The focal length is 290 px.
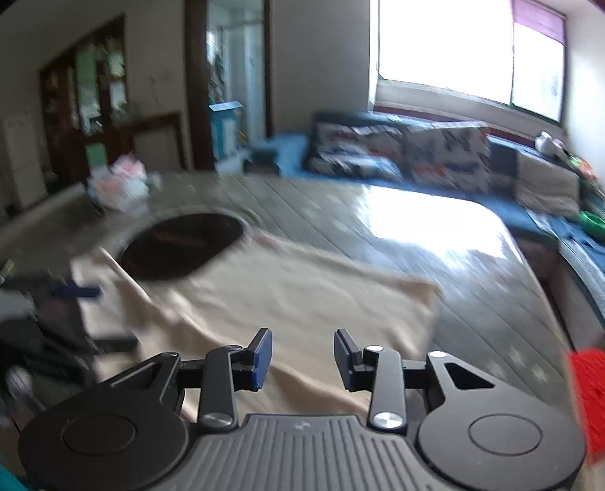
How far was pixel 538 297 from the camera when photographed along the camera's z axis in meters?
0.323

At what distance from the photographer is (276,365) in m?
0.242

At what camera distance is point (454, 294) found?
33.8 cm

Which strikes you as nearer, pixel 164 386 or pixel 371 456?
pixel 371 456

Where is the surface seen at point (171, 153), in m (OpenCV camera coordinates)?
(-1.236, -0.896, 2.472)

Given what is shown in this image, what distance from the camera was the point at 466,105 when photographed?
214.3 cm

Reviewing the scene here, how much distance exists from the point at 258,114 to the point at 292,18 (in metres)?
2.497

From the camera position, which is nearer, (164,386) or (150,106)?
(164,386)

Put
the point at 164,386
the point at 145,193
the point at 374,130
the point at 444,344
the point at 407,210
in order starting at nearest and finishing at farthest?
the point at 164,386 → the point at 444,344 → the point at 407,210 → the point at 145,193 → the point at 374,130

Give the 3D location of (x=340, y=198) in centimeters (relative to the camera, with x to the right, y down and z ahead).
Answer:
(8.1, -10.0, 60.4)

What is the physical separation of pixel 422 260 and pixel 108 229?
1.943 feet

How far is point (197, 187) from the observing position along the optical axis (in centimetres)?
68.8

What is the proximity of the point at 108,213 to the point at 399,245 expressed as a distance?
24.99 inches

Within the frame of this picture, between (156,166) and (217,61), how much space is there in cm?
195.7

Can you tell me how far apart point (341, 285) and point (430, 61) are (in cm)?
280.4

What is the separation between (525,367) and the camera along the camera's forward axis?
0.745 ft

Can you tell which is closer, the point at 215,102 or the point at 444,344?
the point at 444,344

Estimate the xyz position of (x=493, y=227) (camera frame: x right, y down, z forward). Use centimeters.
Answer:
(39.8, -4.4, 51.1)

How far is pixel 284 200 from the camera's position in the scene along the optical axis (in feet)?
1.951

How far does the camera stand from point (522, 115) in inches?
77.29

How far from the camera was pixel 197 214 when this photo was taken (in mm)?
552

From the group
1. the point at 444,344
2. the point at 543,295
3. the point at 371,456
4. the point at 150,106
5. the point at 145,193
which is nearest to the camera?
the point at 371,456

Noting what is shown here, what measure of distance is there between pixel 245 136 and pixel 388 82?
8.106ft
